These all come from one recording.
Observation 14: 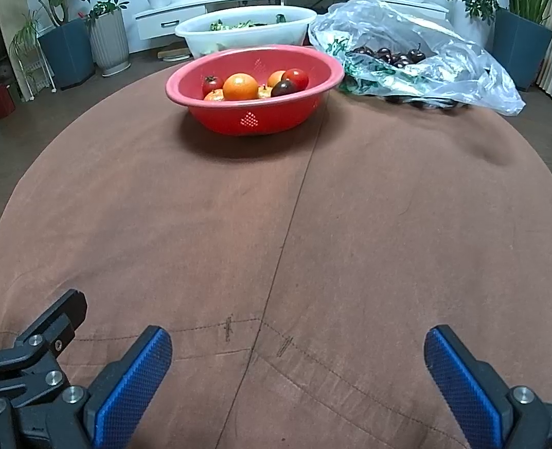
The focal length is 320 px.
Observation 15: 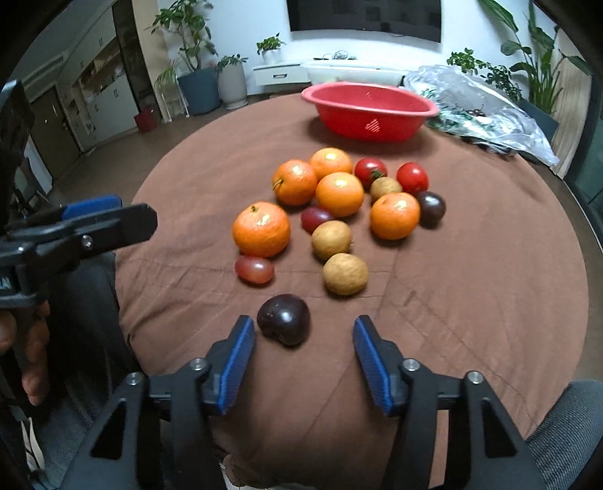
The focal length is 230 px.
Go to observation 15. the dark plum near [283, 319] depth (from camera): 12 cm
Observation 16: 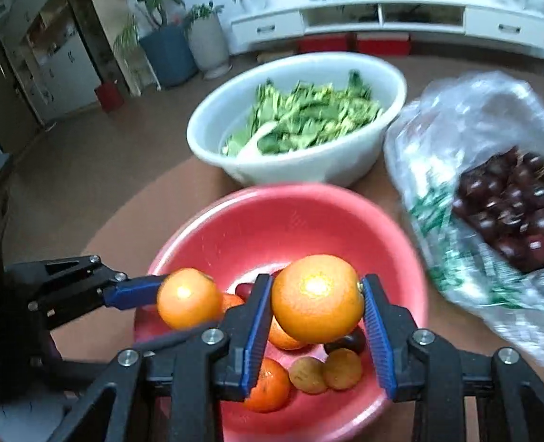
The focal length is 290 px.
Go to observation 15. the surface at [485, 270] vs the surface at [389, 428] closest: the surface at [389, 428]
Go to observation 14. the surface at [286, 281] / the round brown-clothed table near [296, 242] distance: 3 cm
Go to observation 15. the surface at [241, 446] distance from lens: 9 cm
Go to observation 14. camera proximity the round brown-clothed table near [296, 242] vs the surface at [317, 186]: the round brown-clothed table near [296, 242]
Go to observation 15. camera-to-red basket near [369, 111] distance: 21 cm
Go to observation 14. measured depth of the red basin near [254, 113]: 28 cm
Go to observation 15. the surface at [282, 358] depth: 12 cm
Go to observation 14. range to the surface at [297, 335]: 18 cm
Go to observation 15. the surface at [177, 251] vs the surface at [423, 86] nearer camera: the surface at [177, 251]
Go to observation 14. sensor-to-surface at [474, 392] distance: 6 cm
